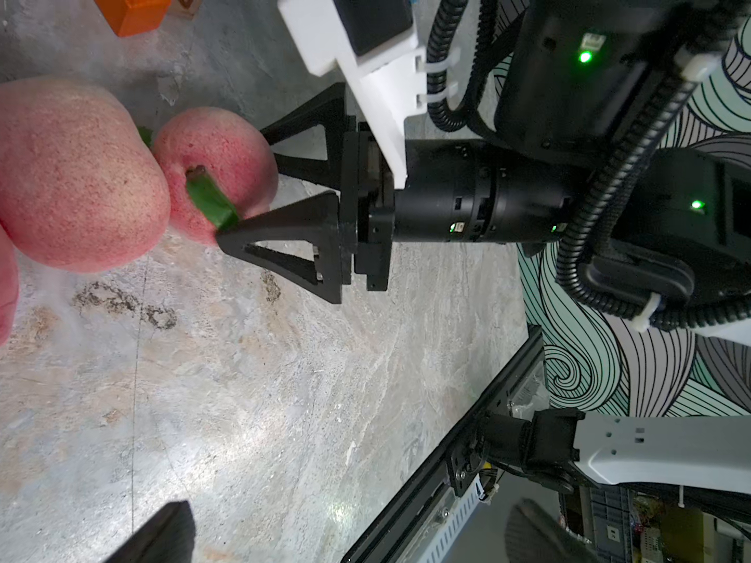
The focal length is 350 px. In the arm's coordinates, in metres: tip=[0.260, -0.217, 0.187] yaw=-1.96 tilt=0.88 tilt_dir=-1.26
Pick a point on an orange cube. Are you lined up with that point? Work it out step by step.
Orange cube: pixel (130, 22)
Spot straight below the gripper: (156, 411)
Error right in the image ≈ -0.024 m
Error up in the image ≈ 0.222 m
Image right, in the arm's axes = (cos(yaw), sin(yaw)) = (cos(-1.96), sin(-1.96)) = (-0.379, -0.925)
Image up, in the arm's axes = (-sin(yaw), cos(yaw)) = (0.925, -0.379)
Move = error right × image right + error up × image up = -0.024 × (-0.379, -0.925) + 0.222 × (0.925, -0.379) = (0.214, -0.062) m
New position = tip + move = (0.260, -0.217) + (0.214, -0.062) = (0.474, -0.279) m
Distance to move = √(0.214² + (-0.062)²) = 0.223 m
Lined up (within 0.02 m)? 0.223 ≥ 0.02, so no
